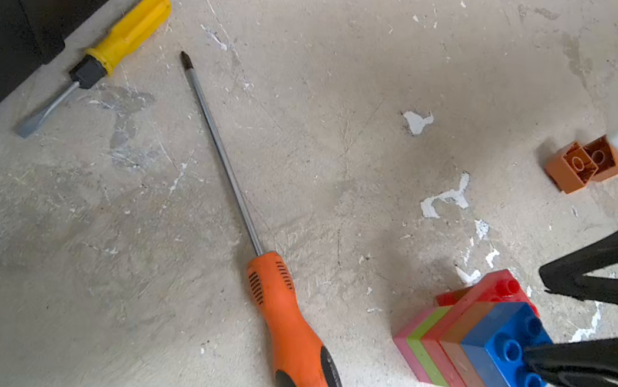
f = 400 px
**Let me know the depth of the surface at (483, 140). I need it in centimeters.**
34.7 cm

**How far would I have to move to get from the yellow-handled screwdriver seen at (114, 48) to the surface at (414, 148) in a straight line (centimeters)?**
22.4 cm

**Depth comparison between the surface at (132, 186) and the surface at (518, 349): which is farther?**
the surface at (132, 186)

**Estimate, in the real 3D scene, the distance from the surface at (483, 140) to the surface at (509, 251). I need it in centimeters.**
9.5 cm

